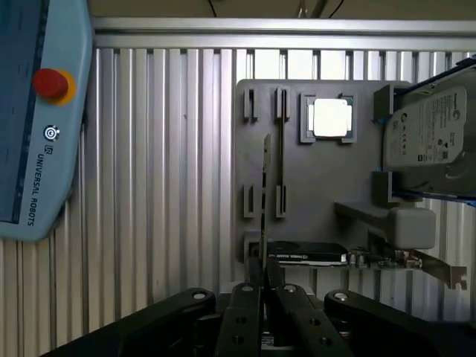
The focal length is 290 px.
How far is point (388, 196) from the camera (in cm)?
30.7
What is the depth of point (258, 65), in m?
0.35
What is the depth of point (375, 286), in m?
0.36
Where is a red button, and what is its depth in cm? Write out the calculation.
Location: (50, 83)
Endpoints: (50, 69), (50, 98)
Span in the image = 98 − 69 = 29 px
Physical span ≈ 2.8 cm
Distance from the camera = focal length × physical span ÷ span in the image = 290 × 2.8 ÷ 29 = 28.0 cm
